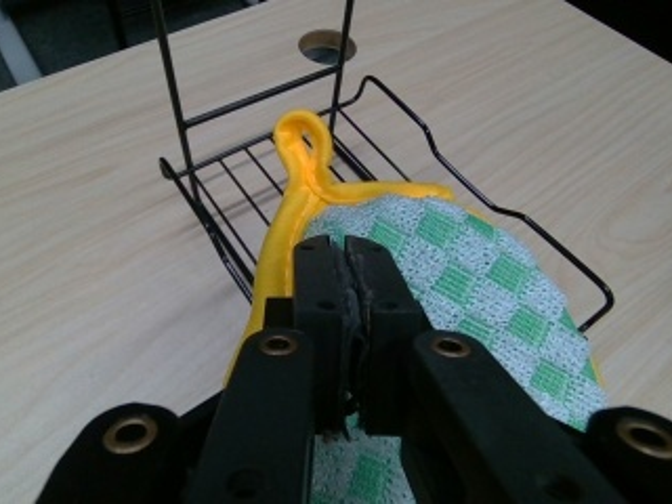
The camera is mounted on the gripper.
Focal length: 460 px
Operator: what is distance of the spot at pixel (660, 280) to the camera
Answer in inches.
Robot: The depth is 11.7 in.
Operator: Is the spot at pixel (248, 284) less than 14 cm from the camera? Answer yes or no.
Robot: No
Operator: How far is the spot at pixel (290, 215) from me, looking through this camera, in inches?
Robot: It's roughly 6.0 in from the lens.
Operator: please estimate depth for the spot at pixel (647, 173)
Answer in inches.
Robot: Roughly 13.7 in from the viewpoint.
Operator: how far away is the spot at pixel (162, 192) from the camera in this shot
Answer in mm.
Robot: I'd estimate 288 mm.
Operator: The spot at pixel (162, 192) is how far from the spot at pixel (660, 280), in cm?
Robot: I'd say 31.8 cm.
